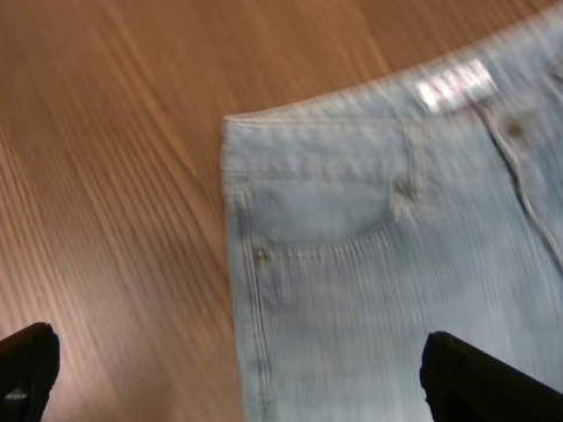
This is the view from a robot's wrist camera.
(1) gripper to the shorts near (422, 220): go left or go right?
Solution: right
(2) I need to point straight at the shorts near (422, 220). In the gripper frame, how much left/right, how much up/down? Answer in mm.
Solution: 129 mm to the right and 53 mm down
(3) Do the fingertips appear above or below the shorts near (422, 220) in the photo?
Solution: below
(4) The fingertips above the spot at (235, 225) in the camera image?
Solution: no
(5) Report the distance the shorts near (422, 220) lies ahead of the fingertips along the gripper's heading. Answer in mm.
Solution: 172 mm
